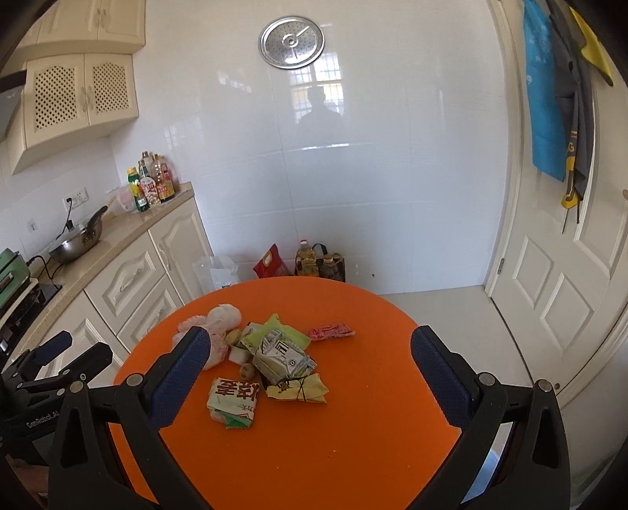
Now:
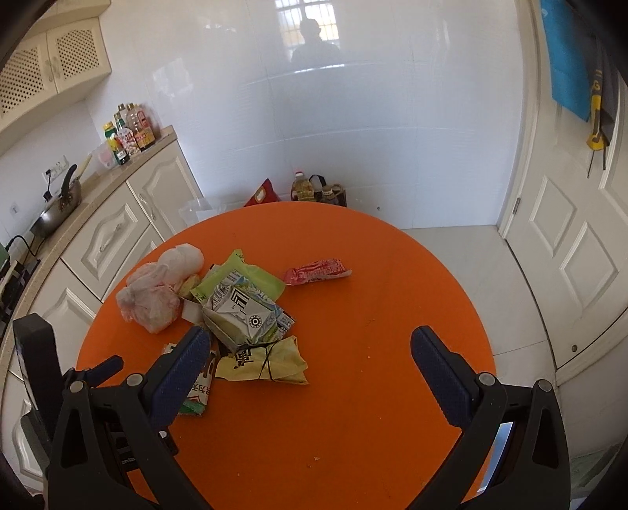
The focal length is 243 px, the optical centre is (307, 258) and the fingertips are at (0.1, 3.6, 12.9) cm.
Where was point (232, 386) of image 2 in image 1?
[274, 405]
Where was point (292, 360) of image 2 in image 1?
[318, 387]
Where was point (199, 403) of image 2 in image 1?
[248, 419]
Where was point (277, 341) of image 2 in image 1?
[306, 376]
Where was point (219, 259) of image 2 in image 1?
[256, 319]
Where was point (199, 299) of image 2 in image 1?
[248, 346]
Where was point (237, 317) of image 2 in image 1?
[279, 360]
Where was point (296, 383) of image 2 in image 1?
[319, 402]
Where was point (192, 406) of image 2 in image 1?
[242, 420]
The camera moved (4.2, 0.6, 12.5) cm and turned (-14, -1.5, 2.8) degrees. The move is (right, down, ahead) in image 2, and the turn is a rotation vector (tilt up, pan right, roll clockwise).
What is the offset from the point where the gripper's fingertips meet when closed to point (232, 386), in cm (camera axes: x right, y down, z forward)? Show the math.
In image 1: (274, 405)
Lens distortion: too large to triangulate
Estimated depth ≈ 20.5 cm
Right of the camera ≈ -7.3 cm
Down from the camera ≈ 12.5 cm
Offset = (right, down, depth) − fingertips = (-7.3, 12.5, 20.5) − (0.1, 3.6, 12.9) = (-7.4, 8.9, 7.6) cm
Would the fingertips close on that exact spot? no
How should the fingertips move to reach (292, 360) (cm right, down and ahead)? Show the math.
In image 1: (318, 387)
Lens distortion: too large to triangulate
Estimated depth ≈ 19.9 cm
Right of the camera ≈ -1.4 cm
Down from the camera ≈ 8.9 cm
Offset = (right, down, depth) − fingertips = (-1.4, 8.9, 19.9) − (0.1, 3.6, 12.9) = (-1.5, 5.3, 7.0) cm
Would the fingertips close on that exact spot? no
